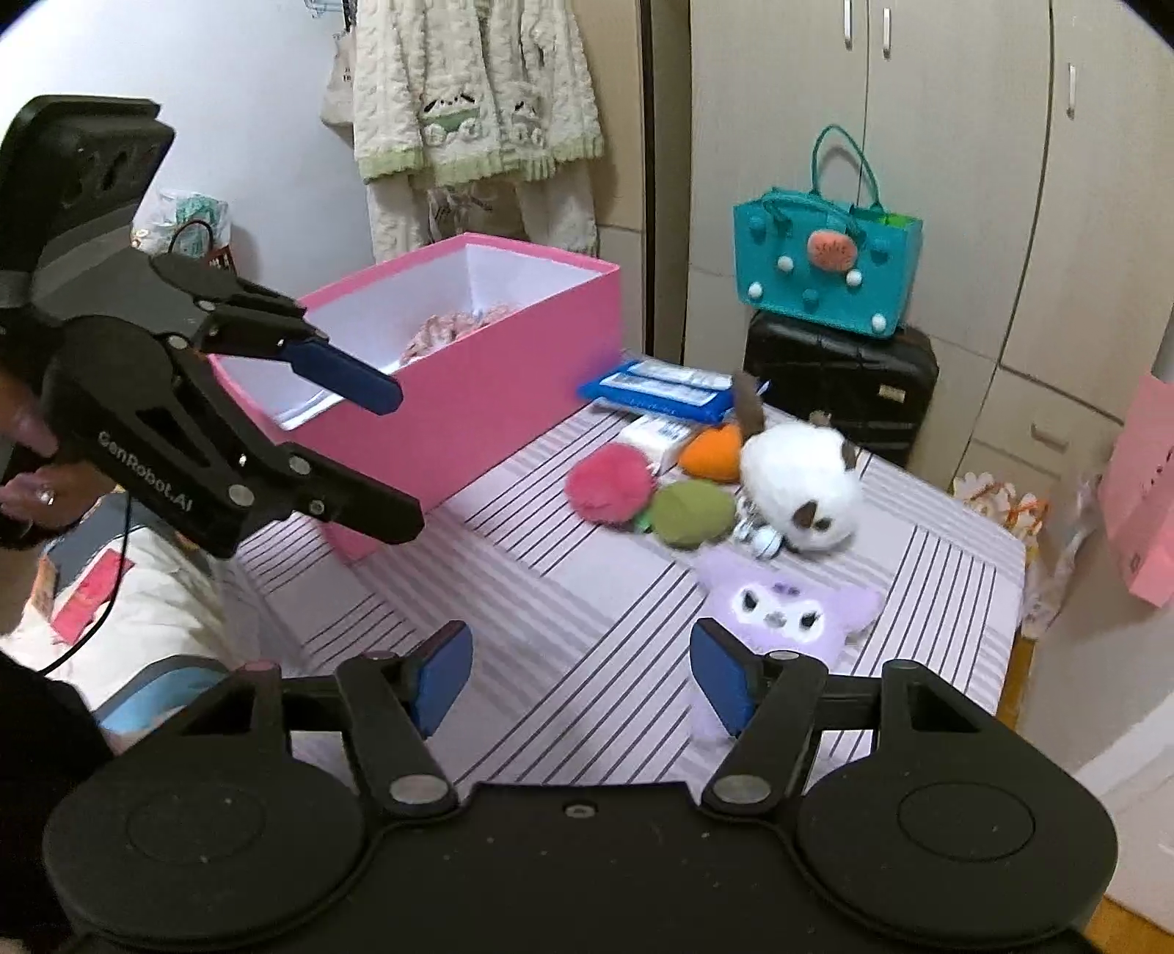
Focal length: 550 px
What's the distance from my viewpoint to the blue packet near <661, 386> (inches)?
It's roughly 15.4 in from the lens.
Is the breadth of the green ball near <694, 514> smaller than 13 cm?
yes
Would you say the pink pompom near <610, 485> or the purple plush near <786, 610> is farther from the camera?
The more distant is the pink pompom.
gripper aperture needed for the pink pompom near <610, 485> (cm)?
Approximately 5.5 cm.
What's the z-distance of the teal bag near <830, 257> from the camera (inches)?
Looks like 28.2 in.
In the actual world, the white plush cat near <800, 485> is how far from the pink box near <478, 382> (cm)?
approx 20.5 cm
